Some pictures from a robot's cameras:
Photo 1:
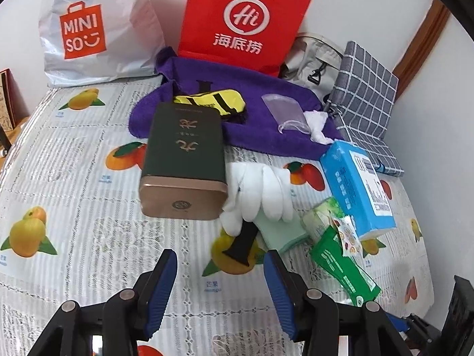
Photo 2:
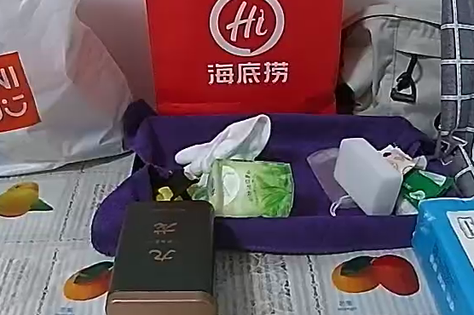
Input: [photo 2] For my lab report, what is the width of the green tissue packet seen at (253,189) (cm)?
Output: The width across the green tissue packet seen at (253,189) works out to 5 cm.
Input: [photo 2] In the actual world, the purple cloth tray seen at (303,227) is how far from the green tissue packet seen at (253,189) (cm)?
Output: As the crow flies, the purple cloth tray seen at (303,227) to the green tissue packet seen at (253,189) is 6 cm.
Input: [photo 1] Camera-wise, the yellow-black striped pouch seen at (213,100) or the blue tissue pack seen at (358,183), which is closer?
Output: Weighing the yellow-black striped pouch seen at (213,100) against the blue tissue pack seen at (358,183) for camera distance, the nearer is the blue tissue pack.
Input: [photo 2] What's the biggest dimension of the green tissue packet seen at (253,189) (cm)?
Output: Based on the photo, the length of the green tissue packet seen at (253,189) is estimated at 8 cm.
